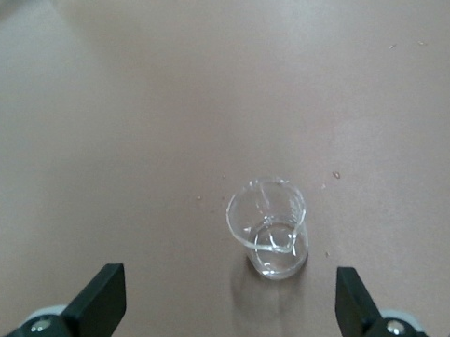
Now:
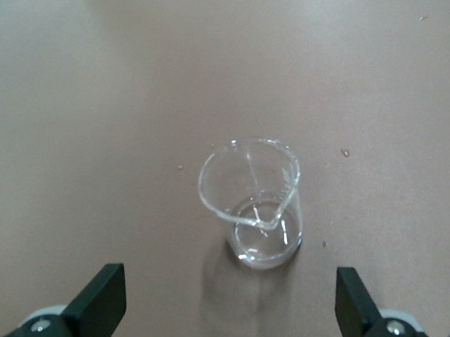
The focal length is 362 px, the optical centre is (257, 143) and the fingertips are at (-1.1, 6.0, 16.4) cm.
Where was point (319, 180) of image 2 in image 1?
[317, 200]
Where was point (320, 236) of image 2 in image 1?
[322, 248]
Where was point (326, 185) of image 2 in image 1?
[323, 205]
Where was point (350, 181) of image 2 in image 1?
[343, 199]
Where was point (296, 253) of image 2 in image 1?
[305, 264]
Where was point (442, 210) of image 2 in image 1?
[417, 218]
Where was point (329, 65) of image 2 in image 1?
[315, 96]
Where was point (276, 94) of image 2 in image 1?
[273, 126]
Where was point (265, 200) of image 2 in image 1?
[276, 221]
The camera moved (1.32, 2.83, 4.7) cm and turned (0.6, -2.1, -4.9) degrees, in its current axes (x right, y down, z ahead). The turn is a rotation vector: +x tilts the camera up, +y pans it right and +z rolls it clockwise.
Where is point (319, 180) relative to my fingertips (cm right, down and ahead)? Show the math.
In image 1: (317, 200)
Lens distortion: small
Corrected for the turn = (317, 200) rotated by (-0.6, 2.1, 4.9) degrees = (326, 210)
Shift in y = 210 - 180 = 30 px
Pixels from centre = 210 - 143 = 67 px
Depth = (focal length × move down - pixels from centre × move ahead) / shift = (362 × 2.83 - 67 × 4.7) / 30 = (1024.46 - 314.9) / 30 = 709.56 / 30 = 23.7 cm
Right of the camera = (x - centre x) × depth / focal length = (319 - 257) × 23.7 / 362 = 4.1 cm
Down from the camera = (y - centre y) × depth / focal length = (180 - 143) × 23.7 / 362 = 2.4 cm
Offset = (right, down, depth) - fingertips = (4.1, 2.4, 23.7) - (-1.1, 6.0, 16.4) = (5.2, -3.6, 7.3) cm
Between the fingers? no
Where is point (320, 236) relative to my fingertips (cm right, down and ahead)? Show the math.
In image 1: (322, 248)
Lens distortion: small
Corrected for the turn = (322, 248) rotated by (-0.6, 2.1, 4.9) degrees = (327, 259)
Shift in y = 259 - 236 = 23 px
Pixels from centre = 259 - 143 = 116 px
Depth = (focal length × move down - pixels from centre × move ahead) / shift = (362 × 2.83 - 116 × 4.7) / 23 = (1024.46 - 545.2) / 23 = 479.26 / 23 = 20.8 cm
Right of the camera = (x - centre x) × depth / focal length = (320 - 257) × 20.8 / 362 = 3.6 cm
Down from the camera = (y - centre y) × depth / focal length = (236 - 143) × 20.8 / 362 = 5.3 cm
Offset = (right, down, depth) - fingertips = (3.6, 5.3, 20.8) - (-1.1, 6.0, 16.4) = (4.7, -0.7, 4.4) cm
Between the fingers? no
